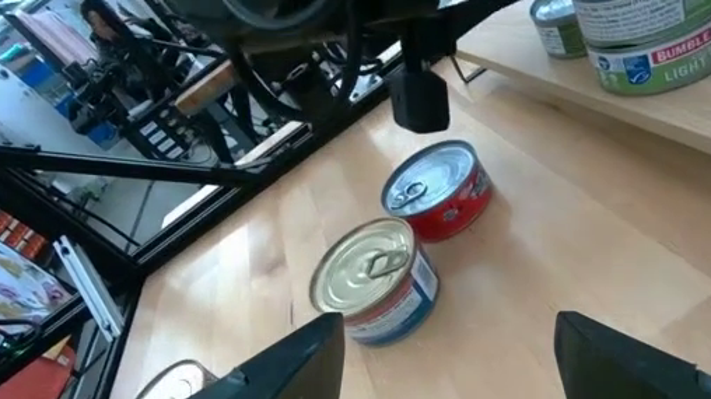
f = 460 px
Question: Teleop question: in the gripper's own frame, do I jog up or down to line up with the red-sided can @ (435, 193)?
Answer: It's down in the gripper's frame.

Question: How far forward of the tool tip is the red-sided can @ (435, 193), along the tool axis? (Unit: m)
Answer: 0.237 metres from the fingertips.

